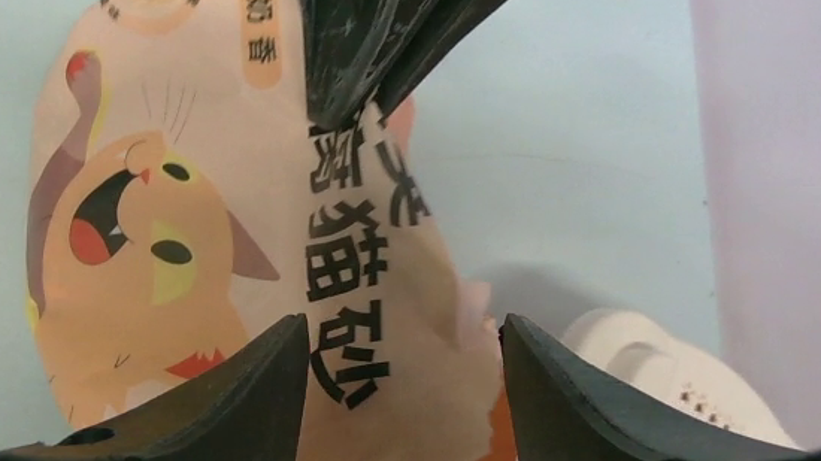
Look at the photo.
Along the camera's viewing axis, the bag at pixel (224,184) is one hundred eighty millimetres out.
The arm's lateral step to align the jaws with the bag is fifty-five millimetres to the left.
